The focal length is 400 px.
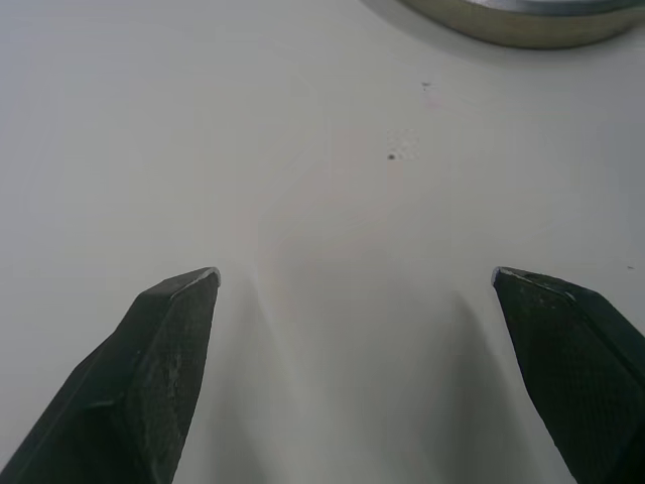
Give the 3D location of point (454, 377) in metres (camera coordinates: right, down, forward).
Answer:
(0.034, 0.035, 0.103)

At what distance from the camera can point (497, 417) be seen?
3.80 inches

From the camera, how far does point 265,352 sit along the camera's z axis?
0.358 ft

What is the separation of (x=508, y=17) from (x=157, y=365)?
16.9 centimetres

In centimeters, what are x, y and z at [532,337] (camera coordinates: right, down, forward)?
(4.3, 2.0, 8.2)

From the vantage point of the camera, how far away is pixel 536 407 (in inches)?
3.17

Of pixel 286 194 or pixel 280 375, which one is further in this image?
pixel 286 194

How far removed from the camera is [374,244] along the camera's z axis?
0.122 m

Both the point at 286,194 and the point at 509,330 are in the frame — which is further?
the point at 286,194

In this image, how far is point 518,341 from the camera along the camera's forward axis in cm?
8.8

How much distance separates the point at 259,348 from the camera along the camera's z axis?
0.359 feet

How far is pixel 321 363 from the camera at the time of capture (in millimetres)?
107

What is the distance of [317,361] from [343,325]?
0.040 ft

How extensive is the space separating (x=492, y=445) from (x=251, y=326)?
0.068 m

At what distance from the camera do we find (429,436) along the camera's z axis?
0.097m

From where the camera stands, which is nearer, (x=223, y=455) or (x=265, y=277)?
(x=223, y=455)

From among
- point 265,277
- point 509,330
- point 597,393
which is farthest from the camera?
point 265,277

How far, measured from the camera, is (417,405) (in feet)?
0.329

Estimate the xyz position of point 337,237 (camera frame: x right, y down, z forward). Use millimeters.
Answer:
(4, -1, 124)

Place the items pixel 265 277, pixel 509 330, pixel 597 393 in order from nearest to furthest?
1. pixel 597 393
2. pixel 509 330
3. pixel 265 277

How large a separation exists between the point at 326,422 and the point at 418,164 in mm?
86

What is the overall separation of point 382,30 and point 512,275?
125 millimetres

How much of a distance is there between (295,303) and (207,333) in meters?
0.029
